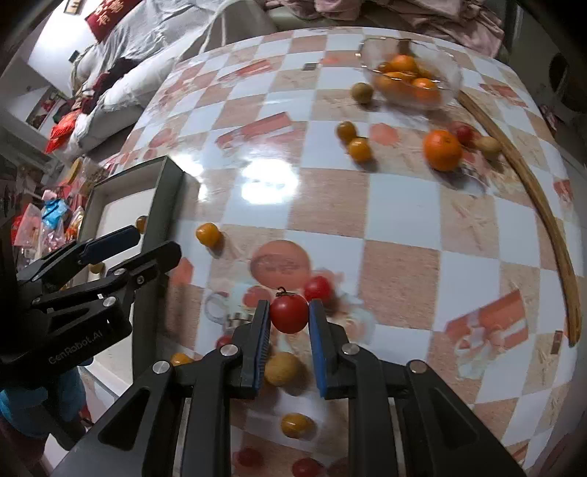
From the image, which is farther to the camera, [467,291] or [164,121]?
[164,121]

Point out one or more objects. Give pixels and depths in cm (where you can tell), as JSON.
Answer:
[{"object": "curved wooden stick", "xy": [542, 205]}, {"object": "red cherry tomato", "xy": [288, 312], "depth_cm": 11.0}, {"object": "glass bowl", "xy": [410, 73]}]

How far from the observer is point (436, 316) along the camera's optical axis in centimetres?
14.0

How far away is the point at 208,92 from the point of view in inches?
11.43

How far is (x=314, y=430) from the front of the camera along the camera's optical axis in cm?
14.1

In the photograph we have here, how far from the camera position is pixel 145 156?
0.290 meters

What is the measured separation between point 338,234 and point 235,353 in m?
0.129

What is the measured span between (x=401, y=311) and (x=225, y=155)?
23.3 cm

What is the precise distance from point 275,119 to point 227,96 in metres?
0.116

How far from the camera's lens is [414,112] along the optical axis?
0.607 feet

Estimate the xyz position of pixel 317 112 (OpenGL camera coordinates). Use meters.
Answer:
(0.033, 0.154, -0.215)

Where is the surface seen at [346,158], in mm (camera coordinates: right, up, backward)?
(54, 85, -192)

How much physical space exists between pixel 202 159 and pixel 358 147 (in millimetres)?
180

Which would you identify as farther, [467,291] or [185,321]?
[185,321]

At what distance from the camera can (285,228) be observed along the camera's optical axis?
0.191 metres

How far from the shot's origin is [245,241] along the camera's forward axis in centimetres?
19.8

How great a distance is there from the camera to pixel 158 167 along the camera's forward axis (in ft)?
0.781

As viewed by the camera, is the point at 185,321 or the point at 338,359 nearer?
the point at 338,359
